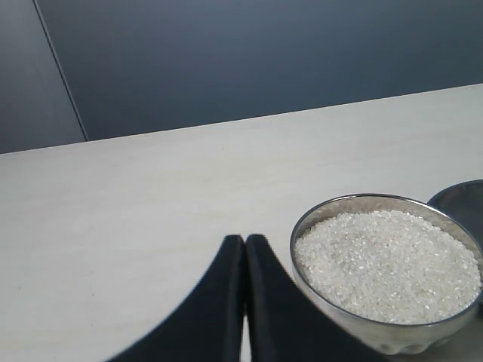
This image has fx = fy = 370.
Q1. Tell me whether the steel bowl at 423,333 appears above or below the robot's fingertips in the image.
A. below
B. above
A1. A

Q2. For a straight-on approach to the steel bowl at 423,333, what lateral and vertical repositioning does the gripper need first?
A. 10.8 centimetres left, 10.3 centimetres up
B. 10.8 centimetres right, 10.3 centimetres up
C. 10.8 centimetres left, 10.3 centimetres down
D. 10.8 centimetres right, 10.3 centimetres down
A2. D

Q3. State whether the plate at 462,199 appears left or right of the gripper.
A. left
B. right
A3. B

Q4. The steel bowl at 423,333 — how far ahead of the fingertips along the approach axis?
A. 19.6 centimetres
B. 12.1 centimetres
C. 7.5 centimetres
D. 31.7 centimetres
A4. C

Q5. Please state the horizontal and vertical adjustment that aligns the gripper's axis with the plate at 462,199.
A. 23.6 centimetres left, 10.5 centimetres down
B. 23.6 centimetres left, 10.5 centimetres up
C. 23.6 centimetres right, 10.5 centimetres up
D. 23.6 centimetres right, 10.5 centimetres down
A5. D

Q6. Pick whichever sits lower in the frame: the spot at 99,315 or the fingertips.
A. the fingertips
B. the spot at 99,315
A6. B

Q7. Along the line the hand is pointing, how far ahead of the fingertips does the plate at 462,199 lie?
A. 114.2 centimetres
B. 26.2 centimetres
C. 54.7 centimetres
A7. B

